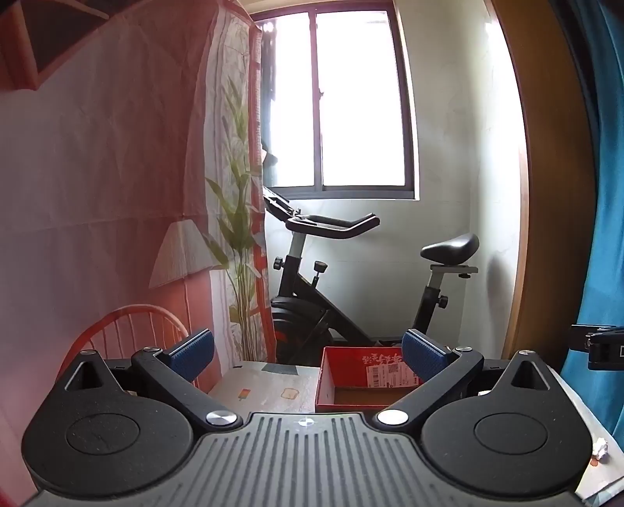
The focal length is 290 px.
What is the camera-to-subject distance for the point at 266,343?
1024 mm

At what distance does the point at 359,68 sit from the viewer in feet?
4.468

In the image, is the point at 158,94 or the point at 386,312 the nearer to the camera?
the point at 158,94

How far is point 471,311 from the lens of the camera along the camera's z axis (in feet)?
3.963

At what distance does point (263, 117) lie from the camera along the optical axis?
154.9cm

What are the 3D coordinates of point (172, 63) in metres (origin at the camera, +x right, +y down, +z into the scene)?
(-0.283, -0.416, 0.455)

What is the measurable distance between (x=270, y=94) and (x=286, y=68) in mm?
202

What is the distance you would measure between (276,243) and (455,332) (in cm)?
105.5

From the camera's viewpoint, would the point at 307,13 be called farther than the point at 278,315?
Yes

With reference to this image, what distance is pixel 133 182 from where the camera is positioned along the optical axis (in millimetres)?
418

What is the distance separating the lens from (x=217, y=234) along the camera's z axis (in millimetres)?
721

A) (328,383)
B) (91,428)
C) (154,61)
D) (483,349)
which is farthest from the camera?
(483,349)

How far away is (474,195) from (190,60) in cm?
124.9

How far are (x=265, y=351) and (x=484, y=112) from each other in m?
1.304

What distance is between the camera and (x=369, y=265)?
1397 mm

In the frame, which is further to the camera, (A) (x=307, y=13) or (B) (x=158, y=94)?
(A) (x=307, y=13)

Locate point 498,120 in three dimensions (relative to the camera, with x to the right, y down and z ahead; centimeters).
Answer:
(71.1, -52.8, 82.0)

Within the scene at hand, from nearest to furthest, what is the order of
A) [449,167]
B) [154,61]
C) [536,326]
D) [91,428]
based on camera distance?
1. [91,428]
2. [154,61]
3. [536,326]
4. [449,167]

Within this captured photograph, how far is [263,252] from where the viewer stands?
3.425 feet

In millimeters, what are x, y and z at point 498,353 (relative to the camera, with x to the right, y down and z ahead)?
(694, 333, 856)

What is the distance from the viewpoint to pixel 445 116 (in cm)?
118.8

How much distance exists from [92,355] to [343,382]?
673 millimetres

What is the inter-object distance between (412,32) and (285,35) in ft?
2.590
